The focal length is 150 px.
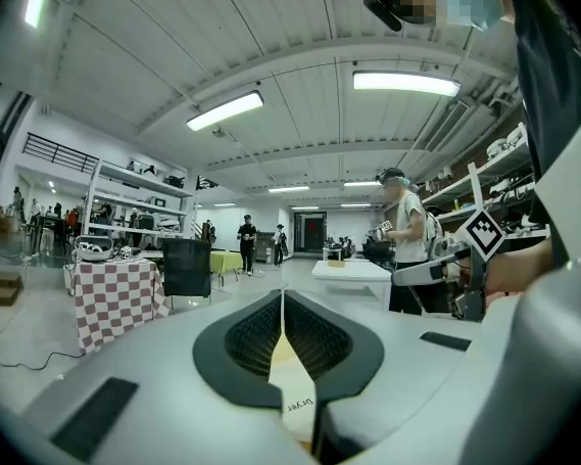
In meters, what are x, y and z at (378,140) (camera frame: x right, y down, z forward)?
(1.724, -1.725, 2.461)

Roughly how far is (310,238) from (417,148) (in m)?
4.409

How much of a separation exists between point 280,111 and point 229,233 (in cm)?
463.5

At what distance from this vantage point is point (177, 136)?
2.226 meters

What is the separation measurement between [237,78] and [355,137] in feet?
7.331

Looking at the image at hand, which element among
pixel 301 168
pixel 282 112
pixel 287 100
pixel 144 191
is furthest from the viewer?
pixel 144 191

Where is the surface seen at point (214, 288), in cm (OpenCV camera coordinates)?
(-145.3, 112.5, 275.8)

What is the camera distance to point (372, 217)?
5.288m

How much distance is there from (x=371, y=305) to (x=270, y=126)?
2.804m

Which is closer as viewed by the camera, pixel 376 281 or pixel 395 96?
pixel 376 281

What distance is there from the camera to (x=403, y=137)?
223.5 cm

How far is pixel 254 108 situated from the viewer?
184.0cm

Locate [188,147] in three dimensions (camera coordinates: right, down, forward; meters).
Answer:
(-2.227, -1.823, 2.657)

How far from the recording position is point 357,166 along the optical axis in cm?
352.4

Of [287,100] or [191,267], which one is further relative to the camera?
[287,100]

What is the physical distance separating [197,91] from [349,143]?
2703 millimetres

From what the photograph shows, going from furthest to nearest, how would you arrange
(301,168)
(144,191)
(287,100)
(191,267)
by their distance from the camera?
(144,191)
(301,168)
(287,100)
(191,267)

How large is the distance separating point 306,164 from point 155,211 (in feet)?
11.322

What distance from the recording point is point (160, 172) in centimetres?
560.2

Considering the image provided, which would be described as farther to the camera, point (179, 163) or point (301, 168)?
point (301, 168)

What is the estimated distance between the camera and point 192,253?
1333 millimetres

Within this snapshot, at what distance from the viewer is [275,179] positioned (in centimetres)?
455.0

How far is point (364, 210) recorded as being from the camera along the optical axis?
210.80 inches
